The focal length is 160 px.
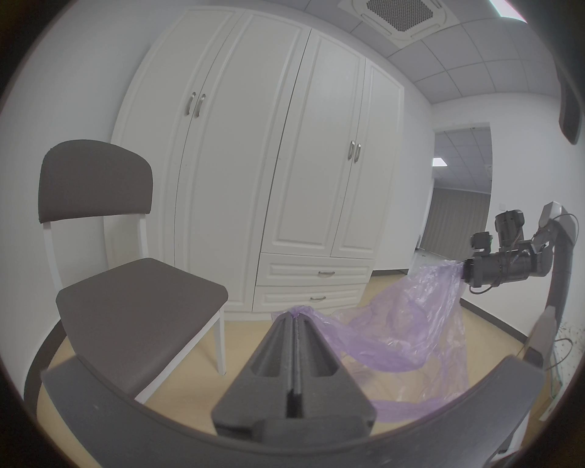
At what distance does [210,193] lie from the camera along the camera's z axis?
60.7 centimetres

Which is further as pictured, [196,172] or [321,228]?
[321,228]

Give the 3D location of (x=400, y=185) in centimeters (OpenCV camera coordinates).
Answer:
(135.1, -62.0, 167.7)

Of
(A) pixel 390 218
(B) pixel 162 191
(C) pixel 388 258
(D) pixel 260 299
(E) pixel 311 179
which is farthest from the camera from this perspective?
(C) pixel 388 258

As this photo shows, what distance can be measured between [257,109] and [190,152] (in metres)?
0.336

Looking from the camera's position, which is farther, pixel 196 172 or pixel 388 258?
pixel 388 258

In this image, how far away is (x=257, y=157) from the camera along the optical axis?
0.628 meters

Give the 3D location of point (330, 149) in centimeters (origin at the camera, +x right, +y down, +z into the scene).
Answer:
(18.9, -42.7, 72.0)

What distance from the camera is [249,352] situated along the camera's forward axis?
0.638 meters

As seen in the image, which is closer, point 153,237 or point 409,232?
point 153,237

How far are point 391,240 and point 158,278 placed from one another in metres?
2.239

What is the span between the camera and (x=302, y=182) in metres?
0.722

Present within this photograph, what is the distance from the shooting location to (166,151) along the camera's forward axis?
19.50 inches

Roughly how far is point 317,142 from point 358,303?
3.664 feet

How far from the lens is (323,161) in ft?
2.384

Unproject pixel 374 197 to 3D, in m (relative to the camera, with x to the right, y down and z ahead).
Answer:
(0.502, -0.228, 0.887)

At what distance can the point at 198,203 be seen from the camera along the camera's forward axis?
60.0cm

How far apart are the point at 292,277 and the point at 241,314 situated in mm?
365

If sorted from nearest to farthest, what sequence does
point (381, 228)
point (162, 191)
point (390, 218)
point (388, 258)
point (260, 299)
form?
1. point (162, 191)
2. point (260, 299)
3. point (381, 228)
4. point (390, 218)
5. point (388, 258)

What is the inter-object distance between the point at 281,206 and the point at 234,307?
23.31 inches

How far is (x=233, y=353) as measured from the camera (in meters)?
0.604

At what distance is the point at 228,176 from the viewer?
612 millimetres

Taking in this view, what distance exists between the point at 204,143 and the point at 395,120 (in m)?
1.156
